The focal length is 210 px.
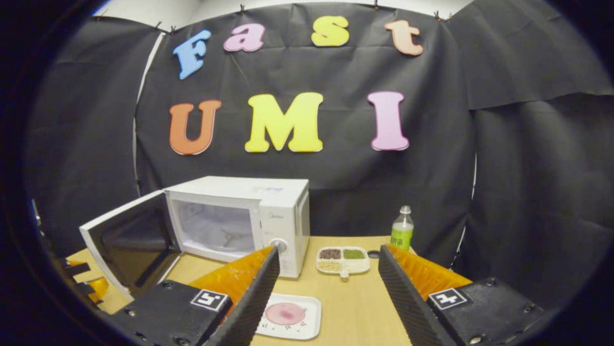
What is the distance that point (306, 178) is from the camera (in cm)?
86.3

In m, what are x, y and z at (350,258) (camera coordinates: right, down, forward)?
(0.139, 0.323, 0.607)

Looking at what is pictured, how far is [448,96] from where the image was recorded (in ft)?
2.365

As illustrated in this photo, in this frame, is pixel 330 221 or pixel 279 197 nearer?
pixel 279 197

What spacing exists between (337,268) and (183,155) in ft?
2.983

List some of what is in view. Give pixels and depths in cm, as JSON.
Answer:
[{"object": "white square plate", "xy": [294, 315], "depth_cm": 34.0}]

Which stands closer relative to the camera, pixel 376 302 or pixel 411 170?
pixel 376 302

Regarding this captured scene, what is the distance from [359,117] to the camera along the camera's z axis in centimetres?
81.0

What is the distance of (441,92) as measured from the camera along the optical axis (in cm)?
72.9

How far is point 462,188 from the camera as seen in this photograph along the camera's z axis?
2.517 feet

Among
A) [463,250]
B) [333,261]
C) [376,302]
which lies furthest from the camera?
[463,250]

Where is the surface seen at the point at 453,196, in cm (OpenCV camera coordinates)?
(70.1, 13.3, 78.3)

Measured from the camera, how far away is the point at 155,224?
481 mm

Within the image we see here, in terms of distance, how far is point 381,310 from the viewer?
35.3 centimetres

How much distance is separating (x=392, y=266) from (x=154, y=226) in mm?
663

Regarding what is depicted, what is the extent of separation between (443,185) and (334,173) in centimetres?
52.8

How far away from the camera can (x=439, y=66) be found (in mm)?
709

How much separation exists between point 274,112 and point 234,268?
0.829 m
